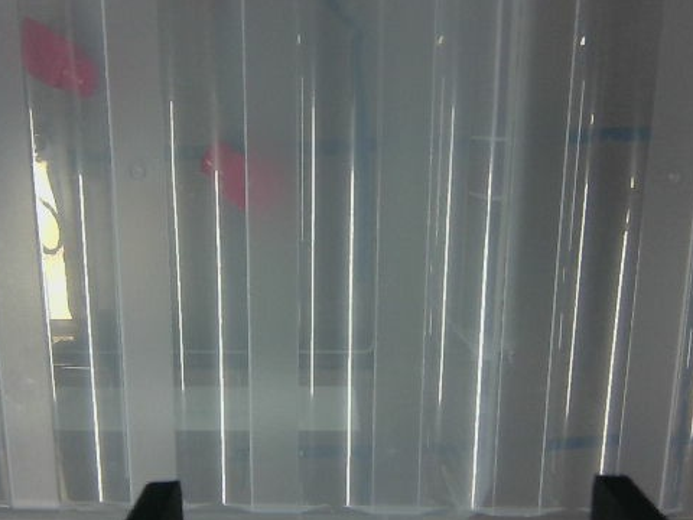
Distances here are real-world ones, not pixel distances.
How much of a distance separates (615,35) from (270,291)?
0.196m

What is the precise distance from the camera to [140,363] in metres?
0.329

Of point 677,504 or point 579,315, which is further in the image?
point 677,504

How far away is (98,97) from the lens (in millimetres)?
300

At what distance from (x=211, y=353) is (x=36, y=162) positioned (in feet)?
0.398

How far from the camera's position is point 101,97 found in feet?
0.985

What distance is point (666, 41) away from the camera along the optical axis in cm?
29.5

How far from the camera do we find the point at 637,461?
34.0 centimetres

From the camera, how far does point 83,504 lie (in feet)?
1.128

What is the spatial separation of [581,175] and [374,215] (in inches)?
3.82

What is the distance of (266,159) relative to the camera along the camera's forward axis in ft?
1.014

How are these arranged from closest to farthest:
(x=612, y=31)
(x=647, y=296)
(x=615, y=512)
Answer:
(x=615, y=512) → (x=612, y=31) → (x=647, y=296)

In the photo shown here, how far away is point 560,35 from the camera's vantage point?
29.5 cm

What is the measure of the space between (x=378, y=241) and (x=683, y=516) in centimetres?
21.3

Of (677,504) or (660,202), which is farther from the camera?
(677,504)

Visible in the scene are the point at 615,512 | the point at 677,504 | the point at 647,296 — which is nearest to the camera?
the point at 615,512

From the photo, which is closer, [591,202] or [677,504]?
[591,202]

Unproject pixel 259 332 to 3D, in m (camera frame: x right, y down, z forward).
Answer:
(-0.043, 0.036, 0.328)

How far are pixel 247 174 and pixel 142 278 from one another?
72mm

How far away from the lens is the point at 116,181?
309 mm

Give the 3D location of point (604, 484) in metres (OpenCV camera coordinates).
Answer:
(0.054, 0.047, 0.140)

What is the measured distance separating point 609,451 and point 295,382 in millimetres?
162

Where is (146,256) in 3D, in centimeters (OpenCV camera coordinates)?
(-9.5, -0.2, 31.7)
